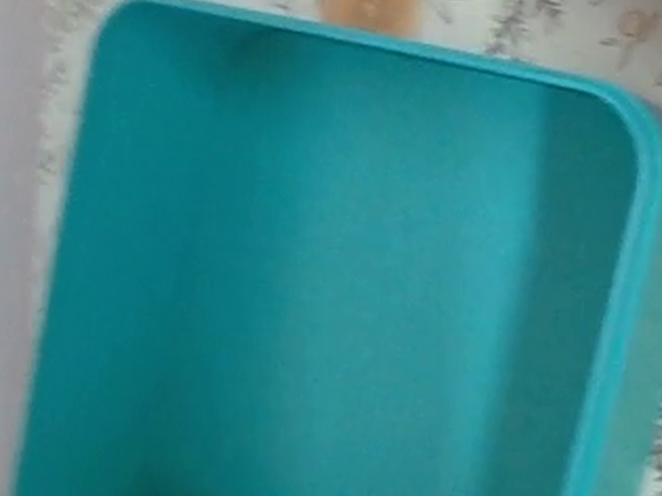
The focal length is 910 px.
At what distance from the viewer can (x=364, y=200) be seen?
0.30 metres

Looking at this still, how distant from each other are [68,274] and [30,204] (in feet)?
0.37

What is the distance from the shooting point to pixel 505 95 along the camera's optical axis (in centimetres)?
27.3

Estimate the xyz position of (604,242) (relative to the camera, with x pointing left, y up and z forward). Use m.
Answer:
(-0.079, 0.001, 0.255)

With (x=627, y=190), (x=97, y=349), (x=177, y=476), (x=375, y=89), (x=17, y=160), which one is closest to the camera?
(x=627, y=190)

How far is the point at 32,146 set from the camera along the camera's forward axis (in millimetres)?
413

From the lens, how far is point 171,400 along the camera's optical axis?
35.1 cm

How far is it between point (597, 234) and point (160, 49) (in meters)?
0.15

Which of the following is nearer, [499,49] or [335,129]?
[499,49]

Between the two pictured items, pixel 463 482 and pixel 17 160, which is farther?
pixel 17 160

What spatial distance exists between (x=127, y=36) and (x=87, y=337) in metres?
0.10

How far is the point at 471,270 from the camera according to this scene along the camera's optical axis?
282 mm

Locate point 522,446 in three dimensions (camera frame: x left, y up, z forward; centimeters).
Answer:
(-5.8, -6.0, 27.2)

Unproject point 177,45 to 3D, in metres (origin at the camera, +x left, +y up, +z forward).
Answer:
(0.047, 0.066, 0.313)

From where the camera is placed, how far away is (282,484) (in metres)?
0.33

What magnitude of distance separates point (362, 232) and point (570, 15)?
0.10 m

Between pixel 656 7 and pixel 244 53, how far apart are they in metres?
0.15

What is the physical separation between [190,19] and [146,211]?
6.7 centimetres

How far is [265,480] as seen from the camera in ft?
1.08

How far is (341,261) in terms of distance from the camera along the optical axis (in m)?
0.31

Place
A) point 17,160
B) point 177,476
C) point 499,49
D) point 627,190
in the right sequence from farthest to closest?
point 17,160 > point 177,476 > point 499,49 > point 627,190

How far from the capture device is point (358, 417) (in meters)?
0.31
